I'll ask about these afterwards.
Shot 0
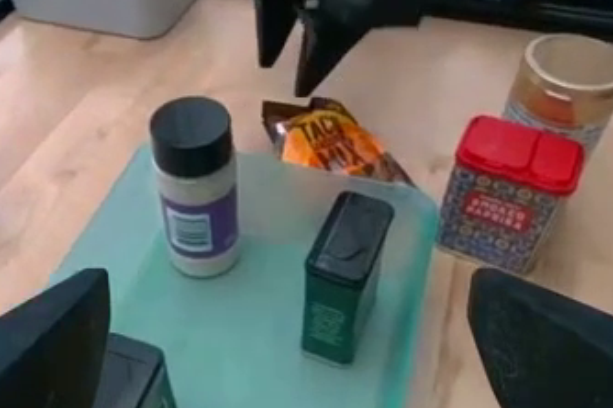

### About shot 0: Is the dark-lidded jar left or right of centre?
Left

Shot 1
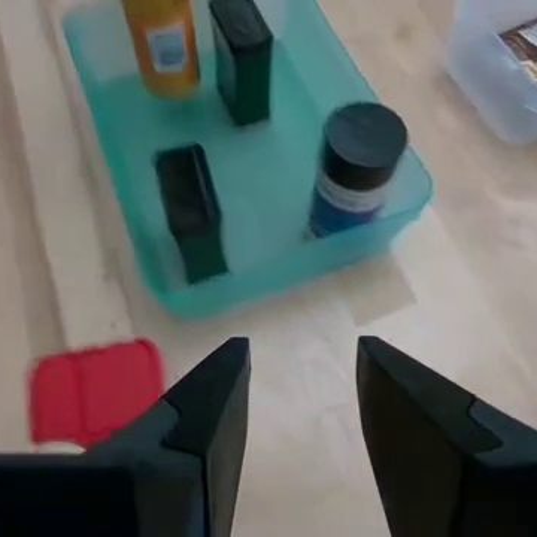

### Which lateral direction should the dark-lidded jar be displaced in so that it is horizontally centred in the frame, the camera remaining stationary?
Left

